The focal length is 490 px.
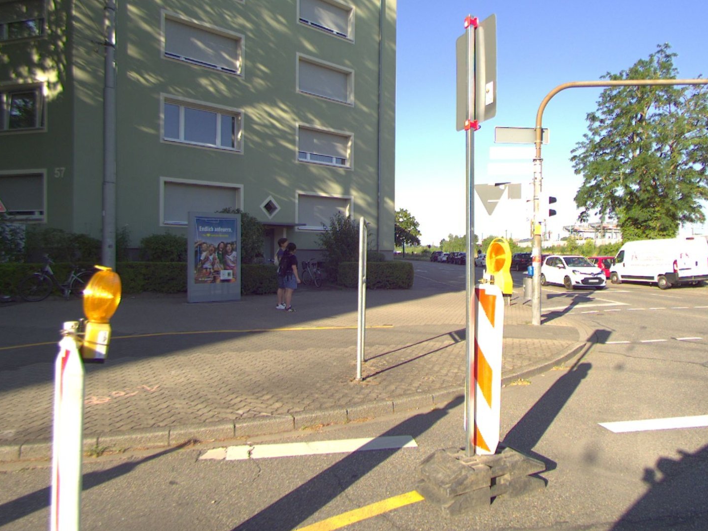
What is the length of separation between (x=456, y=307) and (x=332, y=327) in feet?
16.7

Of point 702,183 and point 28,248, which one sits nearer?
point 28,248

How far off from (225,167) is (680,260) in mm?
21324

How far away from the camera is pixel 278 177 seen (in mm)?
20823

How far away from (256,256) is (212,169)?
4057mm

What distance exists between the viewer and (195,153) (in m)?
18.7

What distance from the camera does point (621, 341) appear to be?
8.48 meters

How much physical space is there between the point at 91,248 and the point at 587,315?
13.6m

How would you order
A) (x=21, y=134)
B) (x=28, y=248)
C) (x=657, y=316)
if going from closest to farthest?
(x=657, y=316), (x=28, y=248), (x=21, y=134)

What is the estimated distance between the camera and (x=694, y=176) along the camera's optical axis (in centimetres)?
3233

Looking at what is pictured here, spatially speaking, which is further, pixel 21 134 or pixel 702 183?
pixel 702 183

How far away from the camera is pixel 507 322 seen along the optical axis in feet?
34.7

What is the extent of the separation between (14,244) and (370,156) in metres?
14.8

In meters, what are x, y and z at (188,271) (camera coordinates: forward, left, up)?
(13.22, 4.31, -0.15)

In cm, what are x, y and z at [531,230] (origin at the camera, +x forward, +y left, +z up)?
(1088, -403, 76)

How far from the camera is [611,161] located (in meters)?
33.5

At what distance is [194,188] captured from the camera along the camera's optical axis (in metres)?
19.1

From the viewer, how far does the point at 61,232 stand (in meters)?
14.2

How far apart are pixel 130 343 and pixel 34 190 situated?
41.2 feet

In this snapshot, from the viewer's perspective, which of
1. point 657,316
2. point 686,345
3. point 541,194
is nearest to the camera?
point 686,345

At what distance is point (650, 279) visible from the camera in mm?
24917

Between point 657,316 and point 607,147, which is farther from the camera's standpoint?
point 607,147

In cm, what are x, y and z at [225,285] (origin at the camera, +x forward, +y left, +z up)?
(1375, 350, -51)
